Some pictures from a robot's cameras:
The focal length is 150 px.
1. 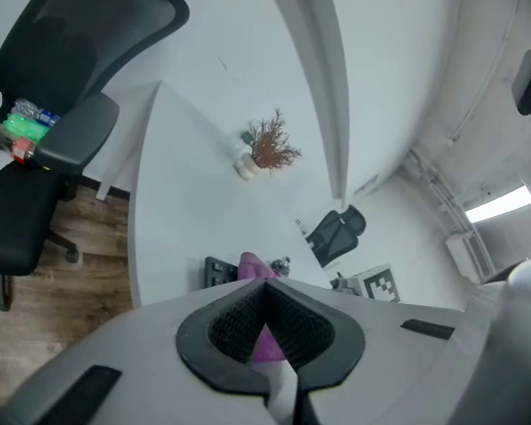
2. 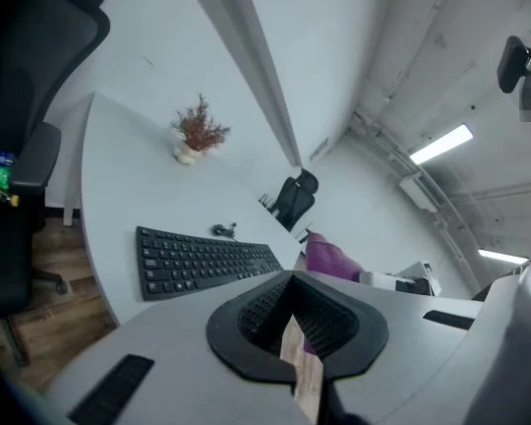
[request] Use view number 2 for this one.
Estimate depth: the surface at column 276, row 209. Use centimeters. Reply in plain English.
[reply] Estimated at 161.0 cm.
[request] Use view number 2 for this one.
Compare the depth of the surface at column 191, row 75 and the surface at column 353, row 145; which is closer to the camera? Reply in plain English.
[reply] It's the surface at column 191, row 75.
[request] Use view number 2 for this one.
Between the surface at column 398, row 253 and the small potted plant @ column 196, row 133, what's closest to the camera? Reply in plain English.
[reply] Should be the small potted plant @ column 196, row 133.
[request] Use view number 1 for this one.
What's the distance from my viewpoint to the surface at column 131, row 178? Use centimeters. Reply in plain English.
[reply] That's 71.2 cm.
